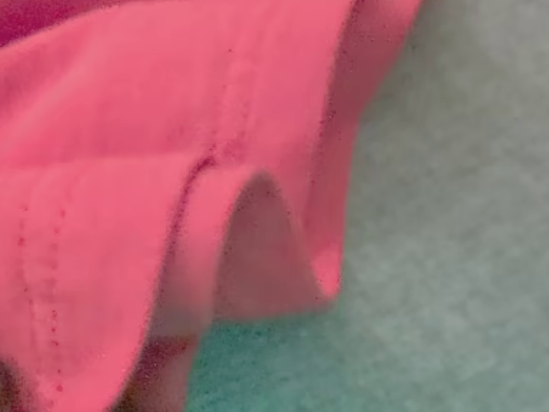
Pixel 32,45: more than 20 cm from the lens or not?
Nope.

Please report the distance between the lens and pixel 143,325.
8.2 cm from the camera.

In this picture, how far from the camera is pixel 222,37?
Roughly 12.8 cm from the viewpoint.

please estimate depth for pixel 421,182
Approximately 14.7 cm.

